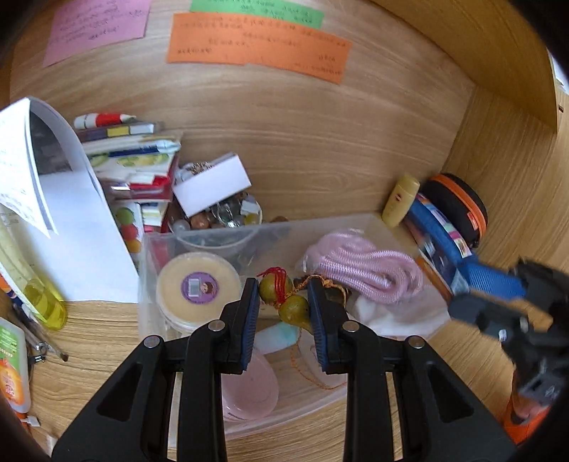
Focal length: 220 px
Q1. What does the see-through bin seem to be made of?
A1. It seems to be made of clear plastic.

Q2. I'd like the distance from the camera to the white box near (212, 185). Answer in a sentence.
A2. In this image, the depth of the white box near (212, 185) is roughly 0.196 metres.

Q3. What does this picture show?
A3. A black gripper holds a small green gourd-shaped charm over a clear bin of odds and ends, with papers, pens and other clutter around it on a wooden surface.

Q4. Work out whether the yellow tube near (399, 201) or the round cream tin near (197, 284) is the more distant one. Answer in a sentence.
A4. As for the yellow tube near (399, 201) and the round cream tin near (197, 284), the farther away is the yellow tube.

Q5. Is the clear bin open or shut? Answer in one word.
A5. Open

Q6. How far from the camera would you say the point near (251, 391) is? Answer in a sentence.
A6. The point near (251, 391) appears at a camera distance of 0.113 metres.

